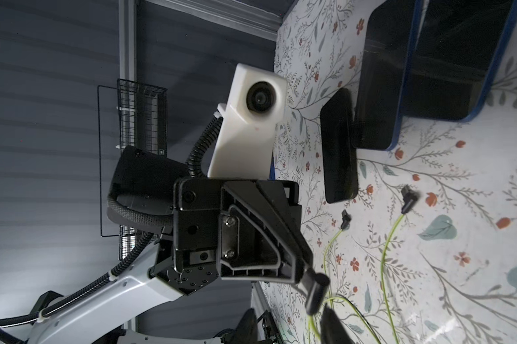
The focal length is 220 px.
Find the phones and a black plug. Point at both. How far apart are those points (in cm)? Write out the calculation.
Phones: pixel (340, 148), depth ≈ 31.0 cm
Black plug: pixel (316, 287), depth ≈ 9.5 cm
Difference across the image ≈ 11.3 cm
Depth difference = 31.0 − 9.5 = 21.5 cm
Straight-line distance = √(difference across the image² + depth difference²) = √(11.3² + 21.5²) = 24.3 cm
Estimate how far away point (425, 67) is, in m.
0.197
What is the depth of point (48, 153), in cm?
54.3
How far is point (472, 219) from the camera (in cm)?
16.5
